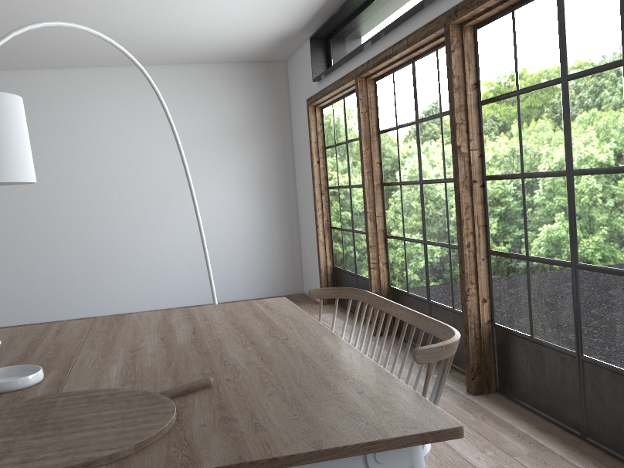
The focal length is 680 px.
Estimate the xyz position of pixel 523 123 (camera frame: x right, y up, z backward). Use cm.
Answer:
(109, 57, -351)

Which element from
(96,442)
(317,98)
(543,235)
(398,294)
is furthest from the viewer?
(317,98)

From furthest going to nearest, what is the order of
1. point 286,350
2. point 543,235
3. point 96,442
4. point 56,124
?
point 56,124
point 543,235
point 286,350
point 96,442

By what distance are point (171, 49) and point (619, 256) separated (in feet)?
17.8

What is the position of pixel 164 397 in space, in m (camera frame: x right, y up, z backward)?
(-0.39, -0.44, -1.83)

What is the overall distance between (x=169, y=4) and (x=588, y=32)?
11.6 ft

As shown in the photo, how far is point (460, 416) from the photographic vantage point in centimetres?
372

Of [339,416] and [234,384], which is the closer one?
[339,416]

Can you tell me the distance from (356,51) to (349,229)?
194 centimetres

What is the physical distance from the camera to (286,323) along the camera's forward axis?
2.80 metres

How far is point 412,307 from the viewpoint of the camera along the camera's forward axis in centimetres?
530

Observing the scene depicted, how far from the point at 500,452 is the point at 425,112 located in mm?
2402

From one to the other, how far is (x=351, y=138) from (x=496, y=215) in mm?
2752

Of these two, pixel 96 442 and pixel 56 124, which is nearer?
pixel 96 442

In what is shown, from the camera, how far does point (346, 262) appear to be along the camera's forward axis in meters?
6.99

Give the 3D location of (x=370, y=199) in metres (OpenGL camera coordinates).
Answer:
(0.49, 0.29, -5.70)

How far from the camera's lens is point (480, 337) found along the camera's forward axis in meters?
4.05

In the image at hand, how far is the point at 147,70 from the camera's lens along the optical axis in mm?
7850

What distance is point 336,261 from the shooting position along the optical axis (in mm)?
7364

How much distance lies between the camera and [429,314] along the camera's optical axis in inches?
196

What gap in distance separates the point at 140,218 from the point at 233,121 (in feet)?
5.19

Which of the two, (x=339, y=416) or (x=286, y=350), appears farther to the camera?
(x=286, y=350)

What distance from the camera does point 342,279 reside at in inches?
283
